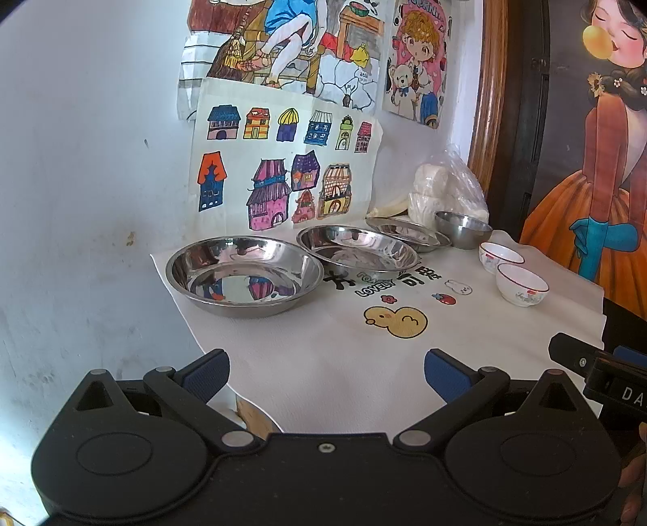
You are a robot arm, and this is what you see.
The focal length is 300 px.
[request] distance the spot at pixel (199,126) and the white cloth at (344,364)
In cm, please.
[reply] I'd say 32.8 cm.
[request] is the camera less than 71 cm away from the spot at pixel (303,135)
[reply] yes
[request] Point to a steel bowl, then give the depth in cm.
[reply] (463,229), 51.9 cm
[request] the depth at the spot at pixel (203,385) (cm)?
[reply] It's 10.5 cm away.
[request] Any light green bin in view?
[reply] no
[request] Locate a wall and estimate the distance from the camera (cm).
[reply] (81,162), 24.1 cm
